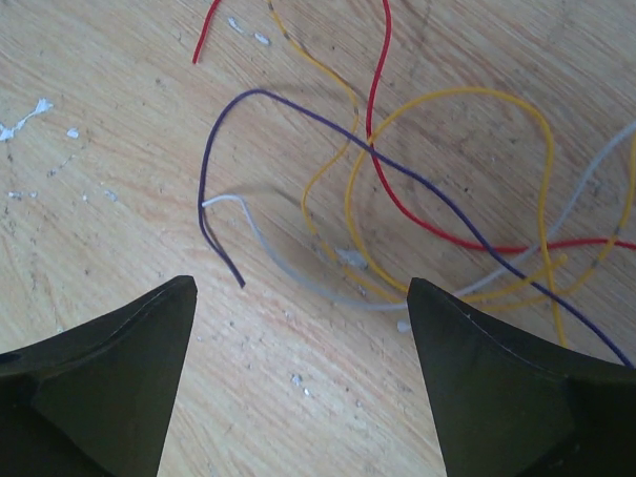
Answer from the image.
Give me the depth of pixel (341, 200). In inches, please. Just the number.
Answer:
7.1
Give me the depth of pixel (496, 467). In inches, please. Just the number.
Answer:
3.3
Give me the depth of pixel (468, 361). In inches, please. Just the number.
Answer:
3.9
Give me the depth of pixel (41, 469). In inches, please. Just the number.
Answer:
2.6
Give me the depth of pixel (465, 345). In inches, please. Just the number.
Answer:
3.9
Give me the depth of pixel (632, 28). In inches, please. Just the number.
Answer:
5.9
